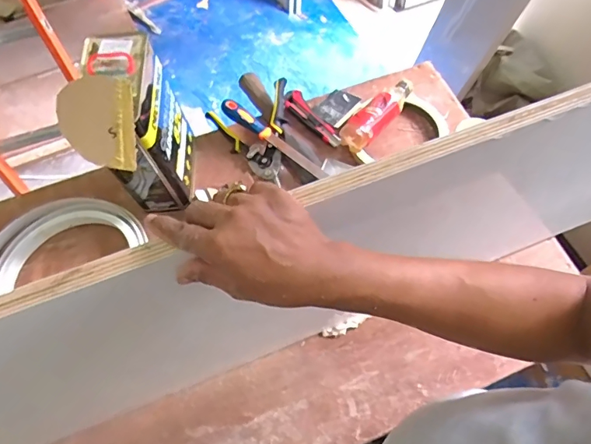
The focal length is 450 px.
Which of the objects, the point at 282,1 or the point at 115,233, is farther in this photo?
the point at 282,1

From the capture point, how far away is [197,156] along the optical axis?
871 mm

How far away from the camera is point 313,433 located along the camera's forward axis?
2.086 feet

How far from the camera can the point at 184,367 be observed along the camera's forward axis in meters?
0.69

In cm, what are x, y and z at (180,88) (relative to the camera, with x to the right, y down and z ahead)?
(-50.2, -58.6, 202.6)

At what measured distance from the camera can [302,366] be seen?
2.200 ft

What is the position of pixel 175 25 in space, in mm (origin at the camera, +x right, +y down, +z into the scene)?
(-561, -927, 2179)

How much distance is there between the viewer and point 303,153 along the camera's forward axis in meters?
0.83

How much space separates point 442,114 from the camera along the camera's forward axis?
2.793 feet

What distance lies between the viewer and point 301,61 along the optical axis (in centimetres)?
208.8

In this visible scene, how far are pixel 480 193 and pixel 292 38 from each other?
163.7 centimetres

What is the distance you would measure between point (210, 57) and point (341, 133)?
154.1cm

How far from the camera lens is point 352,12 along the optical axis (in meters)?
2.15

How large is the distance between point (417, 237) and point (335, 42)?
142.5 cm

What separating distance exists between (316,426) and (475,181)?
17.96 inches

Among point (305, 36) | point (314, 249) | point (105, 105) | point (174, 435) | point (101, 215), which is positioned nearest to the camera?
point (314, 249)

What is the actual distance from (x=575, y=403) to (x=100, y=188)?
790mm

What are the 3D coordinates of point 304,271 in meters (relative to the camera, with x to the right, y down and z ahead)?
(0.008, 0.038, 0.350)

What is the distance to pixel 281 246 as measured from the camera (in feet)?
1.16

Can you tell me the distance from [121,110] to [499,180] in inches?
22.23

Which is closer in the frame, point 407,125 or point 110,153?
point 110,153

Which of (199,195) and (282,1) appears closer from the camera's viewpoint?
(199,195)

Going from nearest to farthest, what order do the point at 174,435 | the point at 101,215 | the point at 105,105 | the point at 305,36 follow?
the point at 105,105
the point at 174,435
the point at 101,215
the point at 305,36
